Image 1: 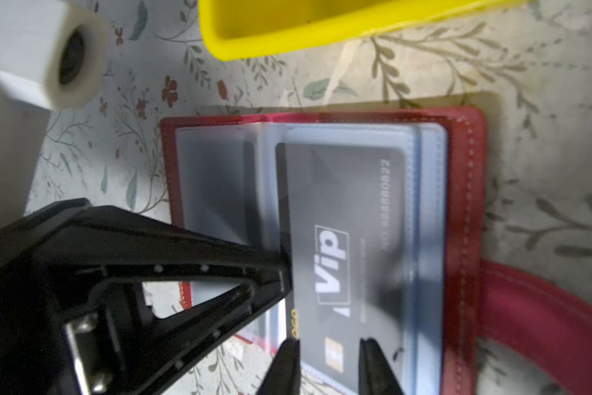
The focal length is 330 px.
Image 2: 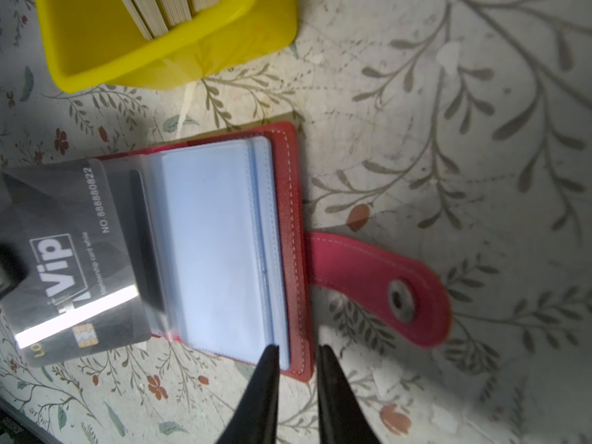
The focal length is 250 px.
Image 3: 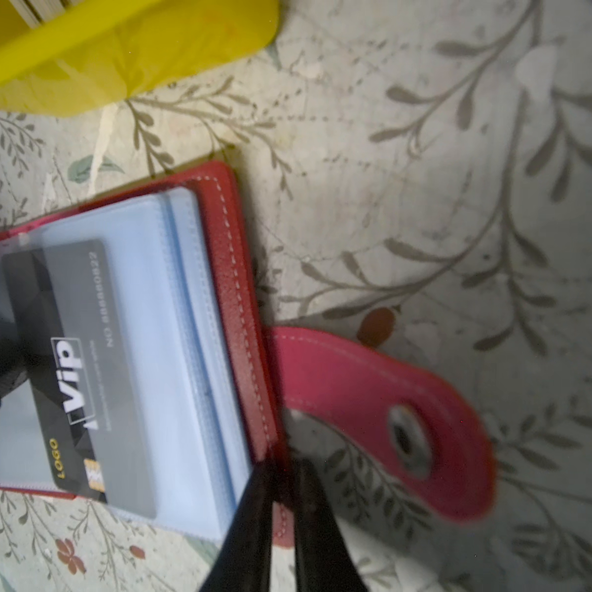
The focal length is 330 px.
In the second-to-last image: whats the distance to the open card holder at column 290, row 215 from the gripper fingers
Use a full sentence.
The distance from the fingertips to the open card holder at column 290, row 215 is 52 mm.
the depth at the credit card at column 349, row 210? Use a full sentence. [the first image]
By my estimate, the credit card at column 349, row 210 is 107 mm from the camera.
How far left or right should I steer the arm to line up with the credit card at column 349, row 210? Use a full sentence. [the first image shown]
For the fingers to line up with the credit card at column 349, row 210, the hand should shift 5 mm right.
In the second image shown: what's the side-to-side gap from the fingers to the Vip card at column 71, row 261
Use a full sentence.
The off-center distance of the Vip card at column 71, row 261 from the gripper centerline is 99 mm left.
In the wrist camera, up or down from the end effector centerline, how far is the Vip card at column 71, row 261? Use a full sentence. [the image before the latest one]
The up/down move of the end effector in its own frame that lines it up with the Vip card at column 71, row 261 is 25 mm up.
